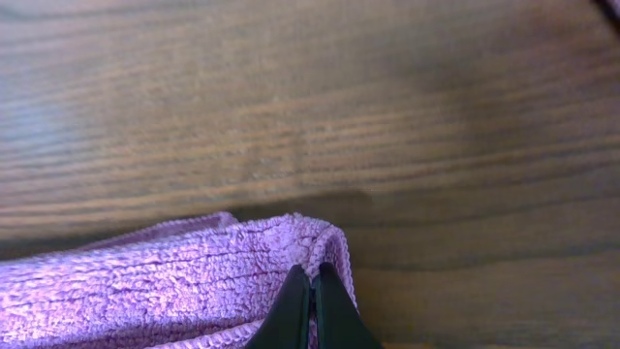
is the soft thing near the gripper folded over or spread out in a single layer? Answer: folded over
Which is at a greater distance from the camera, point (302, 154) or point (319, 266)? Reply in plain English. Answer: That would be point (302, 154).
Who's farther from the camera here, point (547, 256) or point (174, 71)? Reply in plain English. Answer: Point (174, 71) sits farther back.
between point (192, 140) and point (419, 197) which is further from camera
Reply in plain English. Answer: Point (192, 140) is deeper.
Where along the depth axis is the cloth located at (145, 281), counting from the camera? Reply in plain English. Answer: The cloth located at (145, 281) sits about 124 mm away.
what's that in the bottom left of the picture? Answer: a light purple cloth
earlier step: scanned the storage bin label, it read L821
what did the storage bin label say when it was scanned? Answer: the bin label read L821.
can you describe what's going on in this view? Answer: a light purple cloth lies on a brown wood-grain surface, filling the lower left. the dark tips of a gripper reach in from the bottom, right by the cloth's edge. most of the rest of the view is bare wood grain.
